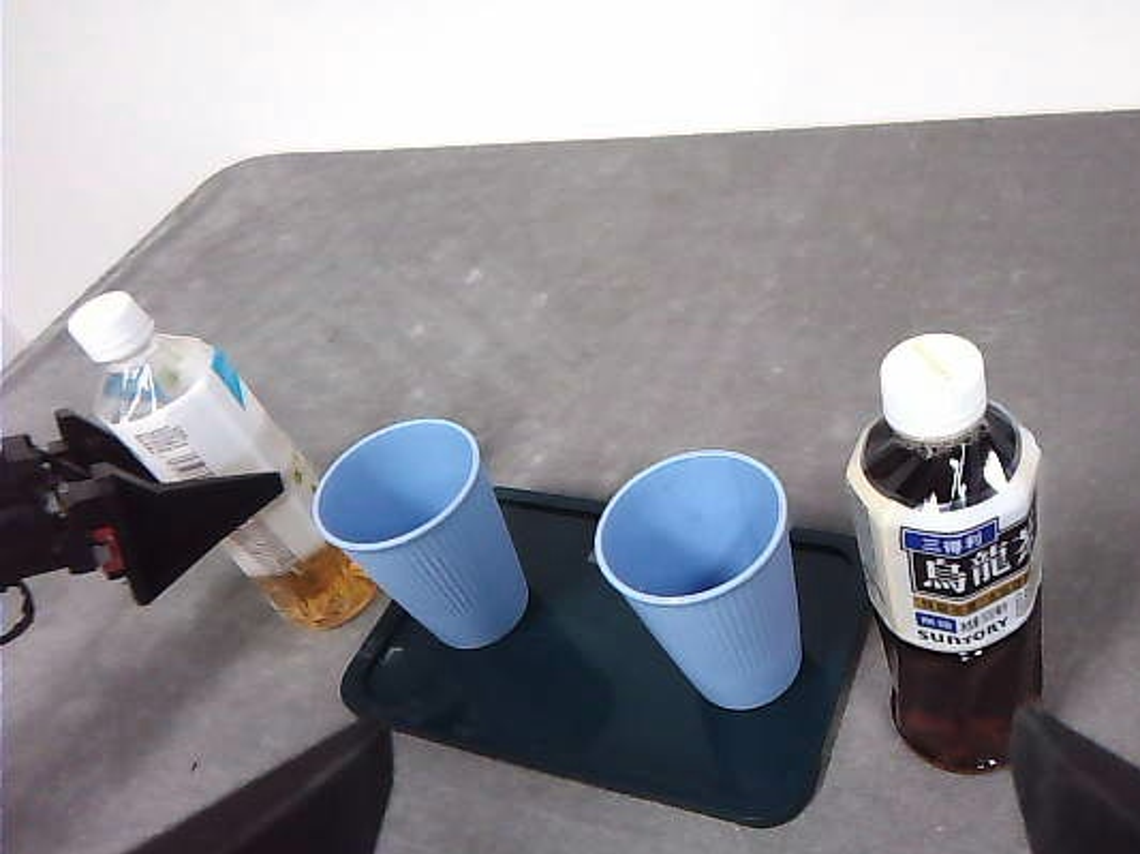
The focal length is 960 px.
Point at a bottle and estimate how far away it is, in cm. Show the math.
Pixel: (944, 469)
Edges: (862, 554), (1037, 551)
Apparent size = sqrt((1037 - 862)^2 + (554 - 551)^2) = 175 px
Actual size ≈ 5.7 cm
Distance = focal length * actual size / apparent size = 960 * 5.7 / 175 = 31.3 cm
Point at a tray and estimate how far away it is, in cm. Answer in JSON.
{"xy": [578, 696], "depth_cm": 48.4}
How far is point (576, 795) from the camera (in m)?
0.455
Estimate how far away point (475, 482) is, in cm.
46.0
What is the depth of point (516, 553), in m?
0.520
